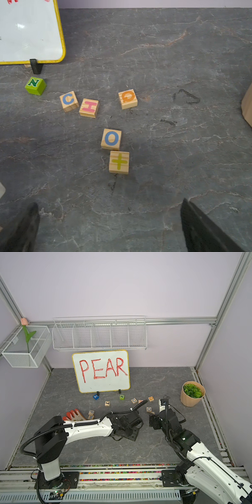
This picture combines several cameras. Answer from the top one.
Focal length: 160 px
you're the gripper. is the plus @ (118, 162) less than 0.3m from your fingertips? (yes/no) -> Yes
